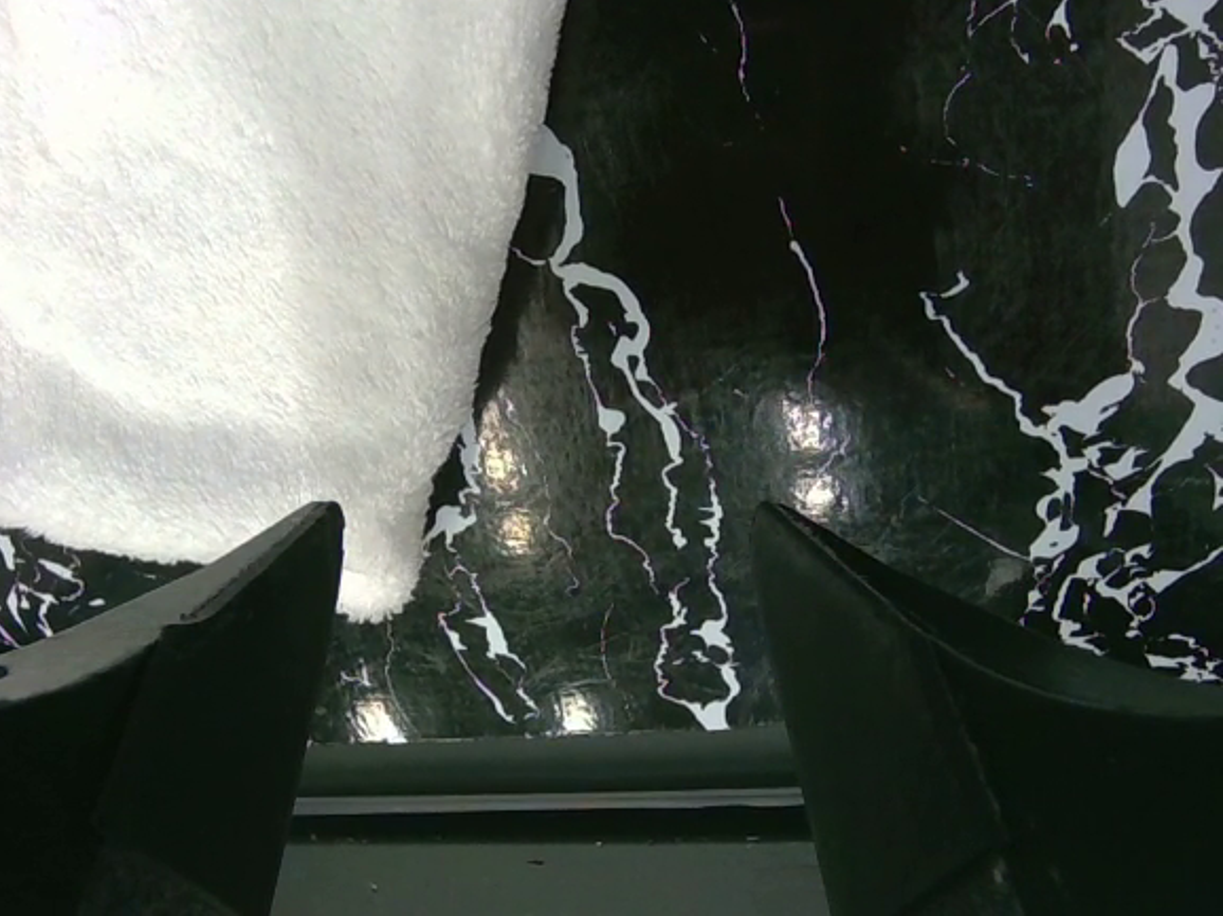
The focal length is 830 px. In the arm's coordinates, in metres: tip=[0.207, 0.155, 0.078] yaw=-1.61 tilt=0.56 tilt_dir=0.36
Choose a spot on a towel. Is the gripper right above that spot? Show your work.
Towel: pixel (199, 149)
Going straight down, the gripper lands at: (611, 401)
Offset right in the image ≈ -0.102 m
Offset up in the image ≈ 0.062 m
Image right, in the arm's axes = (cos(yaw), sin(yaw)) = (cos(-1.61), sin(-1.61)) = (-0.039, -0.999)
Image up, in the arm's axes = (-sin(yaw), cos(yaw)) = (0.999, -0.039)
Move = offset right × image right + offset up × image up = -0.102 × (-0.039, -0.999) + 0.062 × (0.999, -0.039) = (0.066, 0.099) m
Goal = tip + move = (0.207, 0.155) + (0.066, 0.099) = (0.273, 0.254) m
Distance to move = √(0.066² + 0.099²) = 0.119 m
Lined up (within 0.02 m)? 0.119 ≥ 0.02, so no
